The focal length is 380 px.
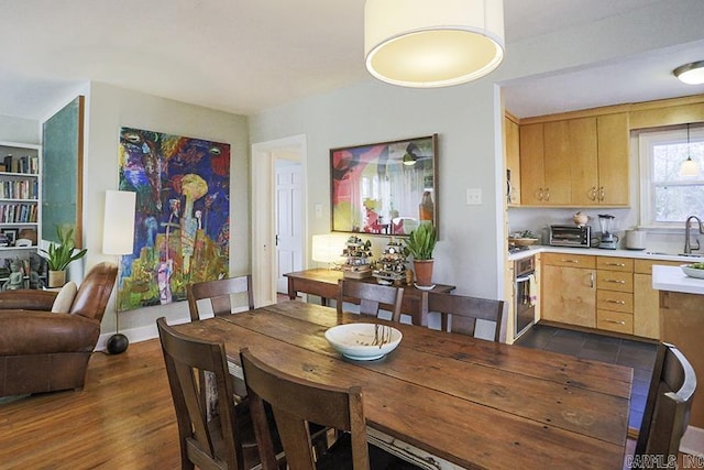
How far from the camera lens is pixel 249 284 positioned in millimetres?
2391

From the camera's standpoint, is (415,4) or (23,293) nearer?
(415,4)

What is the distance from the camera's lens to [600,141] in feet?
13.7

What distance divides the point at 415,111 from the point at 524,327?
2.42 m

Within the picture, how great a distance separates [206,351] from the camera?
3.67 ft

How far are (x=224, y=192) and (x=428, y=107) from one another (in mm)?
2614

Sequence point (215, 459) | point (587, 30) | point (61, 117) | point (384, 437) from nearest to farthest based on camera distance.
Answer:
point (384, 437) < point (215, 459) < point (587, 30) < point (61, 117)

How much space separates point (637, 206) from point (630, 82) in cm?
154

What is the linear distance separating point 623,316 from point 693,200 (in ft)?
4.81

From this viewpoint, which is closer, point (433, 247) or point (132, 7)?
point (132, 7)

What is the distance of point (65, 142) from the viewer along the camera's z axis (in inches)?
157

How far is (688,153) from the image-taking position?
400cm

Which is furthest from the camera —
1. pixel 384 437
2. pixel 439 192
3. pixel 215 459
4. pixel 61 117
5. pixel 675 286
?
pixel 61 117

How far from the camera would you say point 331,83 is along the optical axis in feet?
11.7

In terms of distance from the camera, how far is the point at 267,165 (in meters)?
4.75

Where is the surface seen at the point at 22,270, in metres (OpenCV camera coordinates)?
(-4.08, 0.44, 4.67)

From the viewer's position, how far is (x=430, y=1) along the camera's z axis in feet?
3.75

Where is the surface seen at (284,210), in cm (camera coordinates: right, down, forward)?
(-108, -39, 603)

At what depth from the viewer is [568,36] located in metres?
2.49

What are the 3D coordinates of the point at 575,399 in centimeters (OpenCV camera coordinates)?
(67, 49, 112)

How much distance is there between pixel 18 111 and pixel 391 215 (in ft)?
16.1

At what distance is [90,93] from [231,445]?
366 cm

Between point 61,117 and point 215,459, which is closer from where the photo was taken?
point 215,459
